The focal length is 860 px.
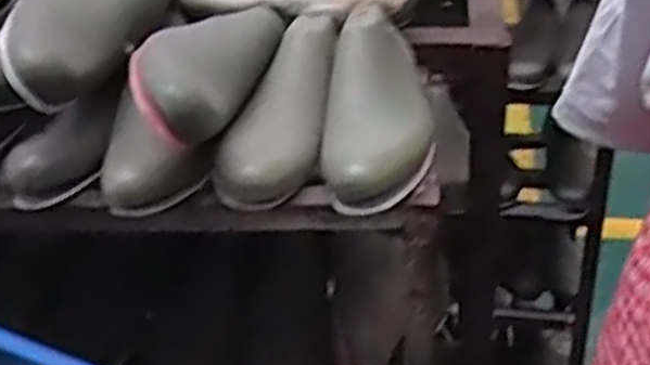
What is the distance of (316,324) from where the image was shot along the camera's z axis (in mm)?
932

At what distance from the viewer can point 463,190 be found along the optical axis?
103.2 cm

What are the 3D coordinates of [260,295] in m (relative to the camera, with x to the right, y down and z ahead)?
(-0.068, 0.120, 0.921)

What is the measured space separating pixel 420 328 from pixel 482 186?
28.7 cm

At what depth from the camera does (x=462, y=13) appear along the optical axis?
104.2cm

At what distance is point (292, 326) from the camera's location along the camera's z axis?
3.024 feet

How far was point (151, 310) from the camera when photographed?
0.923 m

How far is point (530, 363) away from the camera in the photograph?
1.747 metres

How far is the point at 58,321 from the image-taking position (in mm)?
924

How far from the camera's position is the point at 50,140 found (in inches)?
28.42

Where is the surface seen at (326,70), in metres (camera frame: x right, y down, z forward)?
(0.001, -0.100, 0.770)

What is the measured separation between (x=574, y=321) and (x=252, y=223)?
1042mm

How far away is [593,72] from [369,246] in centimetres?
29.7

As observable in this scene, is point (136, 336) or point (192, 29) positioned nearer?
point (192, 29)

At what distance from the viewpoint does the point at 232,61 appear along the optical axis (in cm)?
71.6

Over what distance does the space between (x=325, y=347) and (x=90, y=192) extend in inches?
13.26

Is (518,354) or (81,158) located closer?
(81,158)

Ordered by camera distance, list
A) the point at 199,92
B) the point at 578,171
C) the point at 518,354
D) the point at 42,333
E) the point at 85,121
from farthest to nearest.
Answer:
the point at 518,354
the point at 578,171
the point at 42,333
the point at 85,121
the point at 199,92

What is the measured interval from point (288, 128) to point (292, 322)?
29.0 cm

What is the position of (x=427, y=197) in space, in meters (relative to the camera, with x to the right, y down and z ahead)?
(0.083, 0.012, 0.714)

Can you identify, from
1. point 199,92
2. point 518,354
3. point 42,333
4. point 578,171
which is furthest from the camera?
point 518,354

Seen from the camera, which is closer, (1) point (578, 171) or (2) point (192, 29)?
(2) point (192, 29)

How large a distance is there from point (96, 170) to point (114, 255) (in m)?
0.201
